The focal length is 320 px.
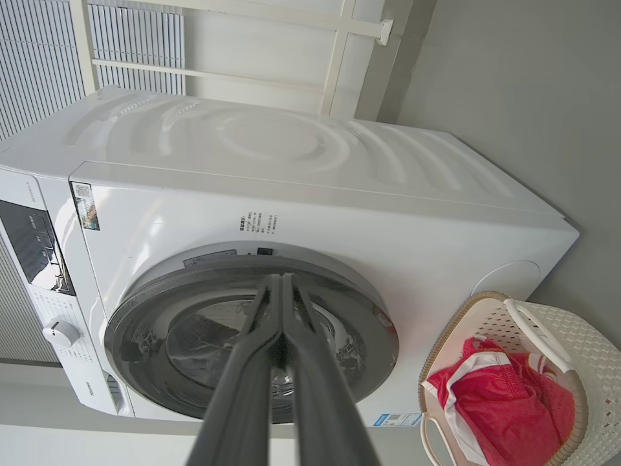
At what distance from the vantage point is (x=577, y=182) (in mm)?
519

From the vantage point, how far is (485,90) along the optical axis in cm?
74.5

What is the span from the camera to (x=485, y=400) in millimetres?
445

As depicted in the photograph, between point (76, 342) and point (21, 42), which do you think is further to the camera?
point (21, 42)

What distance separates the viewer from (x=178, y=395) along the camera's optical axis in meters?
0.56

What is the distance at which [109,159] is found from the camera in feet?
1.32

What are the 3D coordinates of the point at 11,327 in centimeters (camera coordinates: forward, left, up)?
(156.2, 171.5, -53.3)

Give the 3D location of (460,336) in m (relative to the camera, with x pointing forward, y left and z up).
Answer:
(0.549, -0.250, -0.174)

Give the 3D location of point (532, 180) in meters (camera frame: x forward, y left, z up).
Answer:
(0.594, -0.379, 0.088)

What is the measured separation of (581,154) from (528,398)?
366 mm

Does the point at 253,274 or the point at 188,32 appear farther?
the point at 188,32

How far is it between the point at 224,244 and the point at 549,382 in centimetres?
48.1

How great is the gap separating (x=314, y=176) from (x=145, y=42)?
3.268ft

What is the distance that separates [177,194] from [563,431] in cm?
57.2

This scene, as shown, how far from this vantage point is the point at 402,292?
503mm

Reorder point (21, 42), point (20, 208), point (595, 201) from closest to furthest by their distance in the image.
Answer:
point (20, 208) < point (595, 201) < point (21, 42)

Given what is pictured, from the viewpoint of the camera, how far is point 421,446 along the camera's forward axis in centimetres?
81.2

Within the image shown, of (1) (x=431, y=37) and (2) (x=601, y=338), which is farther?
(1) (x=431, y=37)

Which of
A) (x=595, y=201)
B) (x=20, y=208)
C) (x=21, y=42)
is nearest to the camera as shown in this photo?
(x=20, y=208)

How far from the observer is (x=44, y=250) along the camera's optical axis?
15.61 inches

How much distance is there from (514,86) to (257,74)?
2.814 ft

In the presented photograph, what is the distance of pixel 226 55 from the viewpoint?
1163 millimetres

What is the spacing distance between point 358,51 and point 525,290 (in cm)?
103.2
